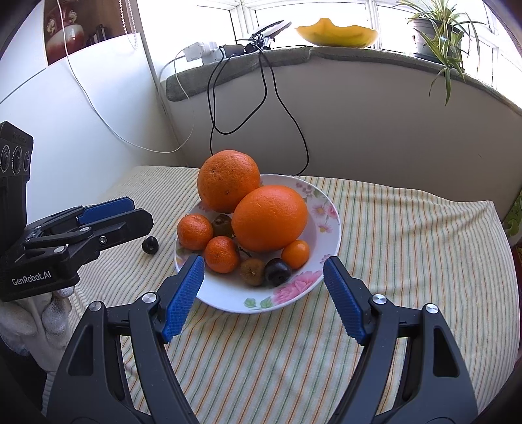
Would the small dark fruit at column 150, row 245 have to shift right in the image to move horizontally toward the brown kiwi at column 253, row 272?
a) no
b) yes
b

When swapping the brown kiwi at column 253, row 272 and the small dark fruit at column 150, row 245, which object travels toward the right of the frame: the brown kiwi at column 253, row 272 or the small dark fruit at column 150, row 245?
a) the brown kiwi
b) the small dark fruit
b

